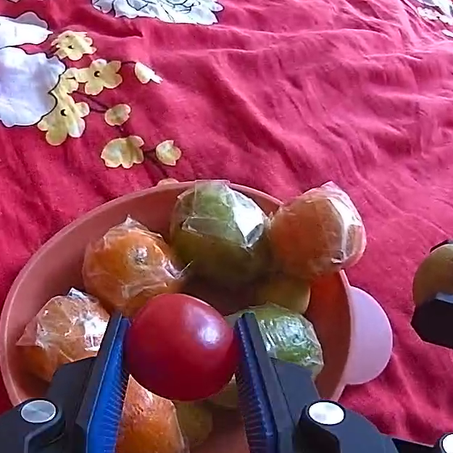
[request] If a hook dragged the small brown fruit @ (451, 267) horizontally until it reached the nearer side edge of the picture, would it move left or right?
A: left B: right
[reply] B
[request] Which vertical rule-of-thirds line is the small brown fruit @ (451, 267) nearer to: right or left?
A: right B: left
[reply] A
